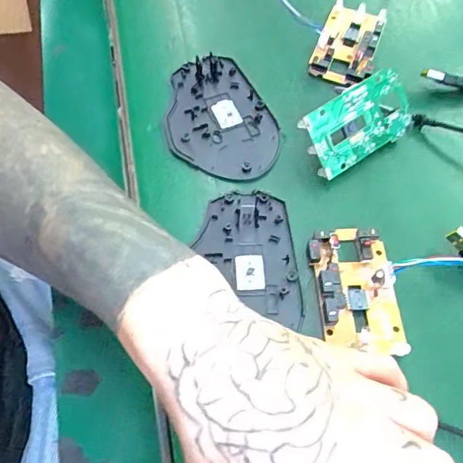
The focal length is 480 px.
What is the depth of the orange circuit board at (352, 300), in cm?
27.5
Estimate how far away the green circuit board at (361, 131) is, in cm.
31.4
